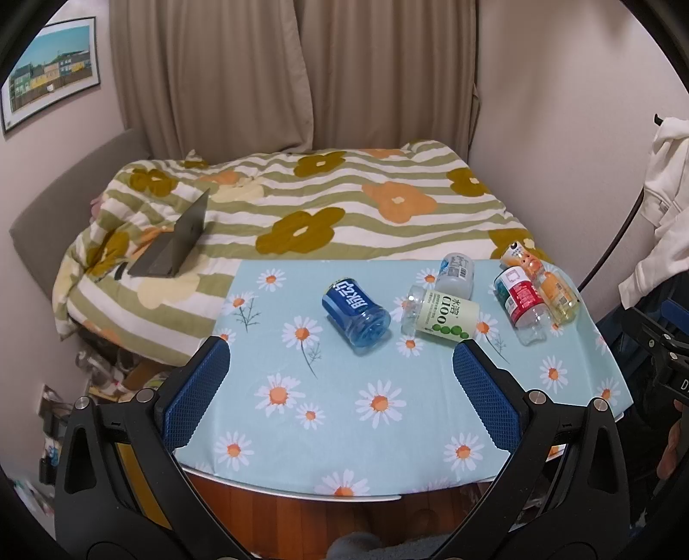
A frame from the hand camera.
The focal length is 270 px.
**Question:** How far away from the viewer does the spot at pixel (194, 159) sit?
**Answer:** 146.4 cm

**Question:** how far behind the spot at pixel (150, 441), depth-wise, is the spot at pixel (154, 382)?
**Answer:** 73.7 cm

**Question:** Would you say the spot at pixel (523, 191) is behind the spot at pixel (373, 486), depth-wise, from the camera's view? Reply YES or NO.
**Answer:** YES

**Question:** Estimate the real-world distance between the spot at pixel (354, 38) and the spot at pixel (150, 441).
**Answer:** 160.2 cm

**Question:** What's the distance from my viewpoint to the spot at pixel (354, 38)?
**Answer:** 104.1 cm

